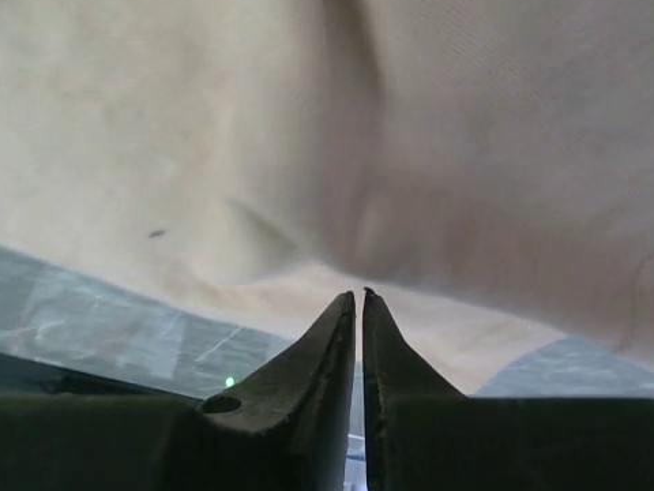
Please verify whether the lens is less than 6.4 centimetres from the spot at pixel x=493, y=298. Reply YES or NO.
NO
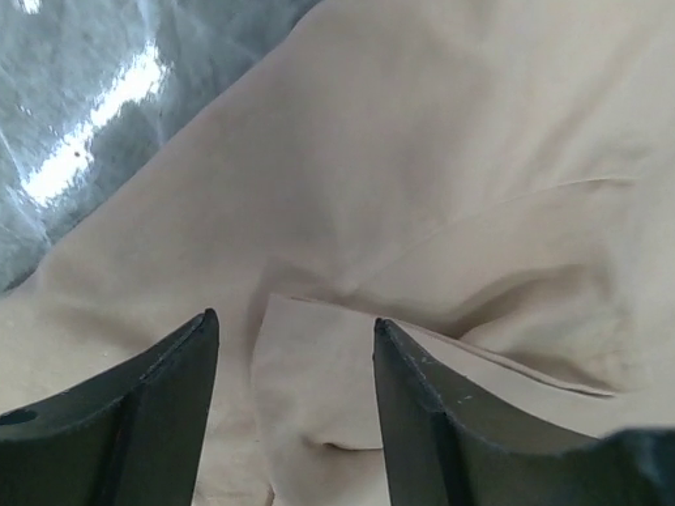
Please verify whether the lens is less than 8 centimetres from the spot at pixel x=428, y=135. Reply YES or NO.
NO
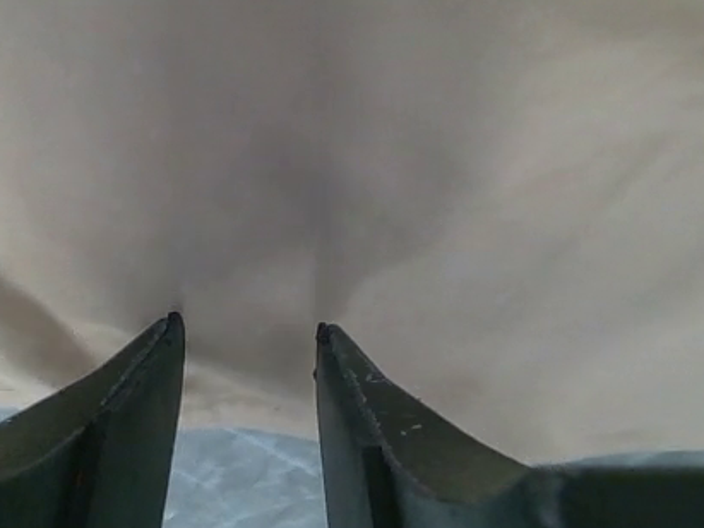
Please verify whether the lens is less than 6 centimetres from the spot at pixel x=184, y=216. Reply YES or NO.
NO
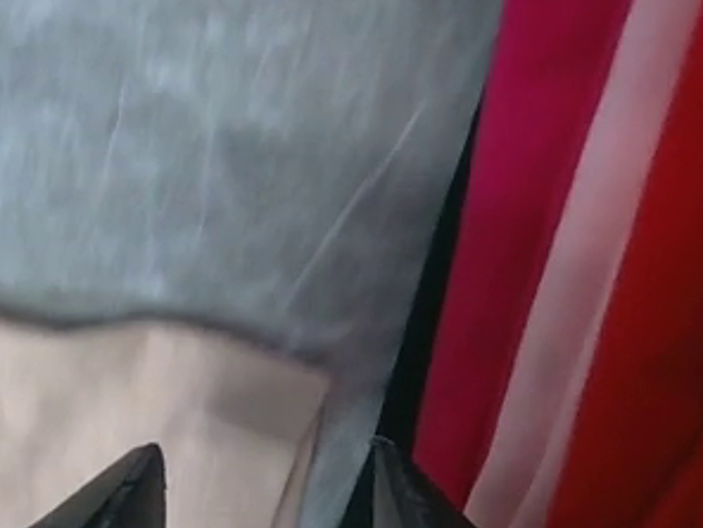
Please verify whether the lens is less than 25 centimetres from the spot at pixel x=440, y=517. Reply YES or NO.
YES
